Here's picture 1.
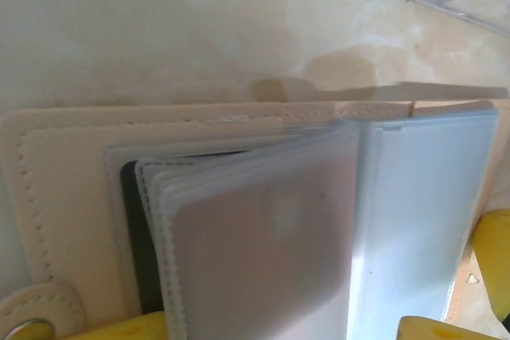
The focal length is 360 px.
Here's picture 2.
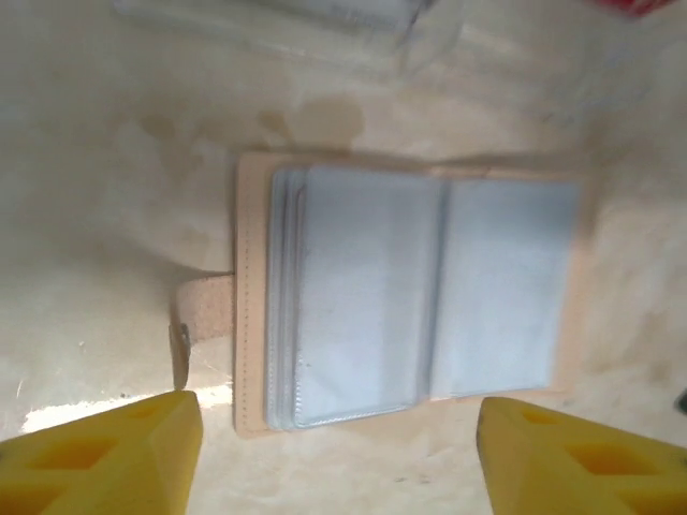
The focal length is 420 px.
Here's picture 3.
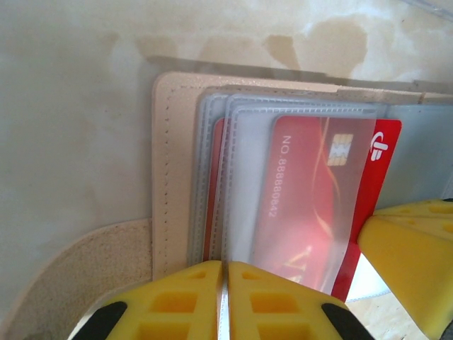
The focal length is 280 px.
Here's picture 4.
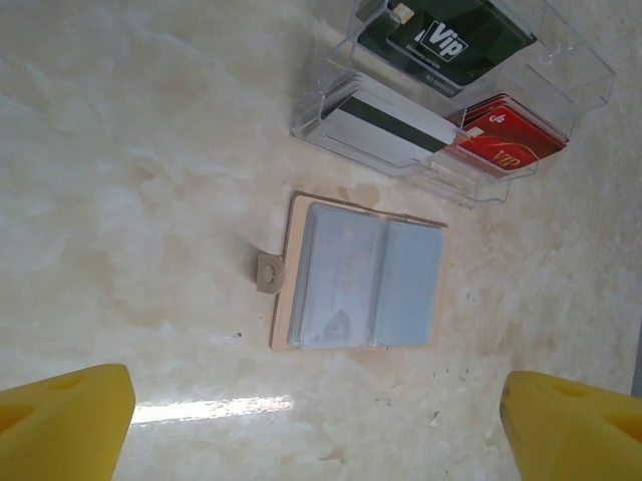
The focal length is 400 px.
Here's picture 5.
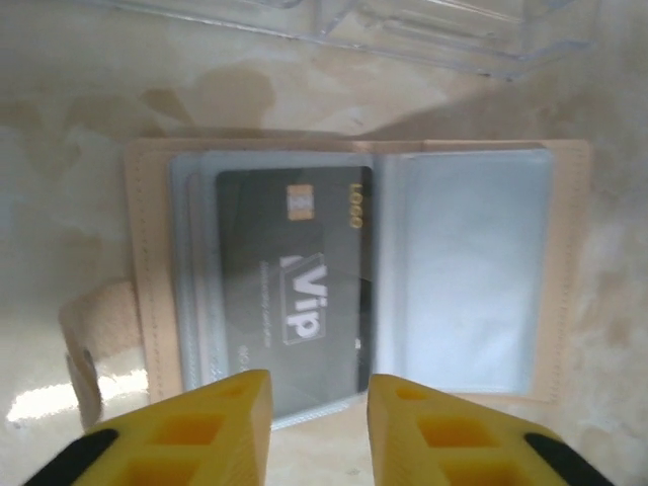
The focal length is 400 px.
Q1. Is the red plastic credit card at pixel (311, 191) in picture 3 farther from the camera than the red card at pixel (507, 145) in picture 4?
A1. no

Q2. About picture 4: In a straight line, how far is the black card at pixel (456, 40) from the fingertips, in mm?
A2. around 213 mm

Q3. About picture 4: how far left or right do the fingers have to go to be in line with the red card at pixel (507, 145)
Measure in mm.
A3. right by 142 mm

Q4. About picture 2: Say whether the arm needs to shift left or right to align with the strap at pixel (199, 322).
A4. left

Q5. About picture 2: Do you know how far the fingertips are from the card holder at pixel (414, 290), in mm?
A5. around 84 mm

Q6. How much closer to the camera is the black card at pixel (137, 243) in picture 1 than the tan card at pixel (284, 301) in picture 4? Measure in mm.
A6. 175 mm

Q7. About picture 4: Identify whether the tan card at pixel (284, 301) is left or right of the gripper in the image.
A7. left

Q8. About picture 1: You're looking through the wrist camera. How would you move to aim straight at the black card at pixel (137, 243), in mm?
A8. left by 36 mm, up by 26 mm

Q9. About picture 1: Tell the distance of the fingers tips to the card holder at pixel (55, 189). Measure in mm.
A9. around 64 mm

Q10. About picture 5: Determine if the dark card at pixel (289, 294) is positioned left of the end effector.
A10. yes

